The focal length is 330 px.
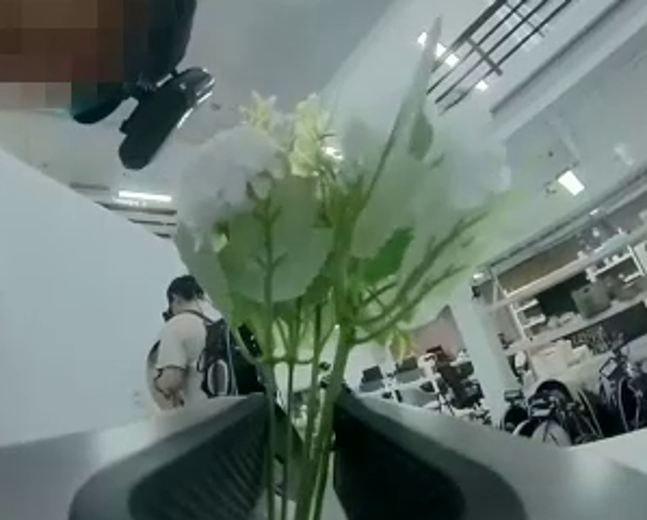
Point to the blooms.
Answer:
(317, 211)

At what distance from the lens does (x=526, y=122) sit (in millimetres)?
2376

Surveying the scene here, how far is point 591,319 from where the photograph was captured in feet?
6.75

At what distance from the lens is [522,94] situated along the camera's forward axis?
233.5cm

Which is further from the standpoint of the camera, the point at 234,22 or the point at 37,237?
the point at 234,22

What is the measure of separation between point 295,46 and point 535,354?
16.173 ft

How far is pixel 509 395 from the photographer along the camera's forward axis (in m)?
2.02

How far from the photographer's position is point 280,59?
443.5 cm

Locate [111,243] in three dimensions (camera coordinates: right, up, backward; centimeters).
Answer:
(-152.3, 10.1, -209.0)

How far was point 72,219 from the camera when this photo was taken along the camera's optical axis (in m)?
1.92

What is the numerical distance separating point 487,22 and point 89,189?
7666mm

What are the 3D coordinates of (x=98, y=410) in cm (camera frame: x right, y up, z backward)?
(-127.6, -88.7, -156.8)

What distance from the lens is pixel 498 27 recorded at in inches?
103.19

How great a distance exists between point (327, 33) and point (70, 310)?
4.54 m

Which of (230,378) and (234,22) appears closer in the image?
(230,378)

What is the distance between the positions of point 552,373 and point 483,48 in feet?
10.54

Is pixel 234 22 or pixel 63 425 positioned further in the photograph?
pixel 234 22

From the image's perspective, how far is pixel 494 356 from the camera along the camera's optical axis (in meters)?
2.52
